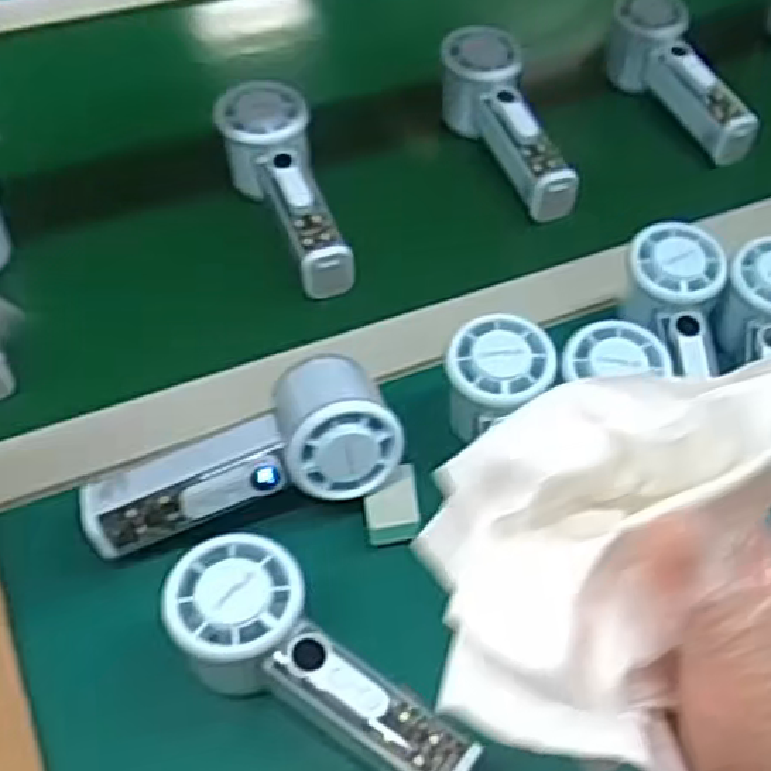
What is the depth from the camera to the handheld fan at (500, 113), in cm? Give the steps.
Edge pixels: (456, 29), (547, 223)
True span parallel to the image plane ≈ 14.9 cm
Apparent span = √((547 - 456)² + (223 - 29)²) = 214 px
Focal length ≈ 970 px
Distance = focal length · true span / apparent span = 970 · 14.9 / 214 = 67.5 cm
